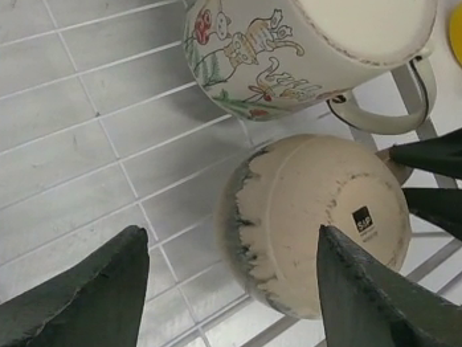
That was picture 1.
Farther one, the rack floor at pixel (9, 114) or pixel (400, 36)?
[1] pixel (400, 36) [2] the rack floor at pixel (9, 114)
2

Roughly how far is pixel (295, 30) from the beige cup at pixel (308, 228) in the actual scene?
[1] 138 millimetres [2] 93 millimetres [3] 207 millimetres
2

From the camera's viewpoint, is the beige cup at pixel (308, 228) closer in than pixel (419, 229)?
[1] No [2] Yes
2

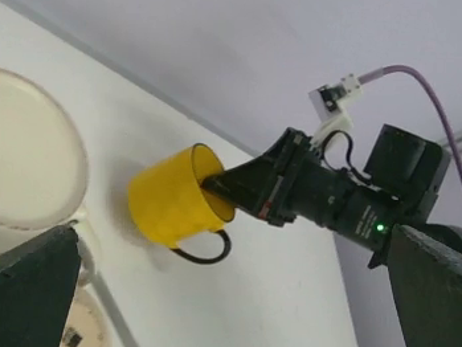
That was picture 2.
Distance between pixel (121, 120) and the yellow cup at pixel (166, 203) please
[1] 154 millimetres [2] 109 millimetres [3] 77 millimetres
1

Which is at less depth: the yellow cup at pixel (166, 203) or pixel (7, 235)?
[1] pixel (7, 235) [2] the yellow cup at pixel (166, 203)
1

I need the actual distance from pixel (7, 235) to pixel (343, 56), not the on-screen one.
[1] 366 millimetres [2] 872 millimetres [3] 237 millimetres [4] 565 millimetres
4

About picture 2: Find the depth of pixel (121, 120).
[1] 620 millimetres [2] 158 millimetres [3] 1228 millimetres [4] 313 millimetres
1

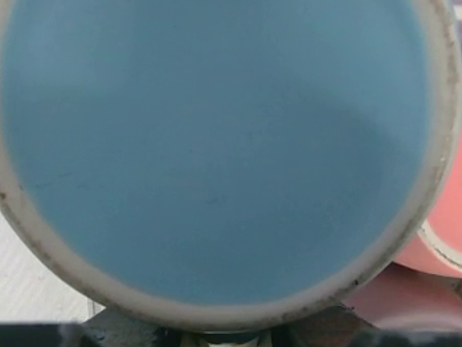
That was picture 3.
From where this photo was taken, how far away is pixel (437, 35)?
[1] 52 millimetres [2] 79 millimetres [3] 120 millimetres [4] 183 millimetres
2

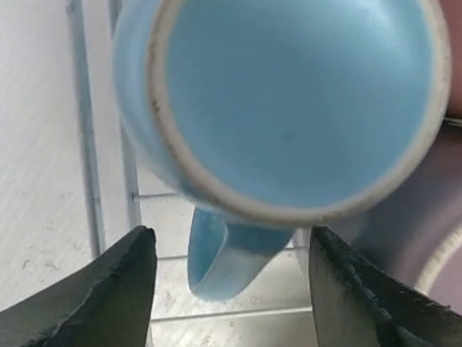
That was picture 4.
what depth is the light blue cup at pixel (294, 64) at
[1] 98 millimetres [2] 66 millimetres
1

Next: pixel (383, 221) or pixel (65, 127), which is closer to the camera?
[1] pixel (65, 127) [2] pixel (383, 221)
2

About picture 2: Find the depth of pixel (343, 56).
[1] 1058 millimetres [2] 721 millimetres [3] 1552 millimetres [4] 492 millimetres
2

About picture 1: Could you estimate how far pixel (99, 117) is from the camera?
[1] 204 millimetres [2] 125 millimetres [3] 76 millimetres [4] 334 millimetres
4

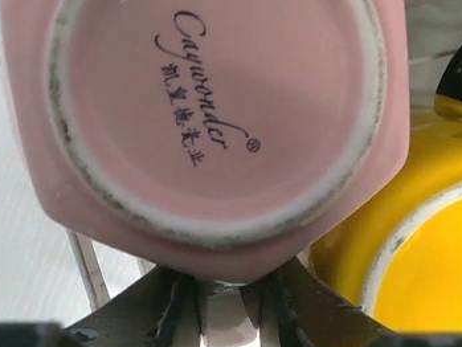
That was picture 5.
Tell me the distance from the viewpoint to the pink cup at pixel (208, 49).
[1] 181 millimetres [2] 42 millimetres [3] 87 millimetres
3

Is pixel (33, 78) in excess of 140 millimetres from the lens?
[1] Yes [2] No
2

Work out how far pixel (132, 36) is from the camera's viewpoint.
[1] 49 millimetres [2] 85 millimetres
2

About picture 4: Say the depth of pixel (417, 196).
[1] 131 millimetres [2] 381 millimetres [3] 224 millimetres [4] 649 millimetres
1

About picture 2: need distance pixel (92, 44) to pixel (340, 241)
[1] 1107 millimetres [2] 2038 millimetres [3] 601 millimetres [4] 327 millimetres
3

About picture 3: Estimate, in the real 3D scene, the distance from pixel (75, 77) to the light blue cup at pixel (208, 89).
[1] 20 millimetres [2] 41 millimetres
1

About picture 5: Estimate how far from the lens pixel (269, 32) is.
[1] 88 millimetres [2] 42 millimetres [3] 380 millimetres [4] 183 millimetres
1

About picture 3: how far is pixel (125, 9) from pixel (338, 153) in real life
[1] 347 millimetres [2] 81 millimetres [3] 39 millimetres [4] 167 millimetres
3

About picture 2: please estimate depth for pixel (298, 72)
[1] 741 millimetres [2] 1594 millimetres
1

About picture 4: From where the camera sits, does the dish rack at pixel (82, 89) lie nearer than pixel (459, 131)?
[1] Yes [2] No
2

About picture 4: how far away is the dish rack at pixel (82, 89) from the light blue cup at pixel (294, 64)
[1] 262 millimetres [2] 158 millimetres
2

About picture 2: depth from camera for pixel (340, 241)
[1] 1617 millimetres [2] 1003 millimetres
2

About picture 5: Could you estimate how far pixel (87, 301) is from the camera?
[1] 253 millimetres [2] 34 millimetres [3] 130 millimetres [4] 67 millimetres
1

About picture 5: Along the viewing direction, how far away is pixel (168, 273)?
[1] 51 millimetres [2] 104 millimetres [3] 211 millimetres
2

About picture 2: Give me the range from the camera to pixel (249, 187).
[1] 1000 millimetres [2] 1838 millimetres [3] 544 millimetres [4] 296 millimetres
3

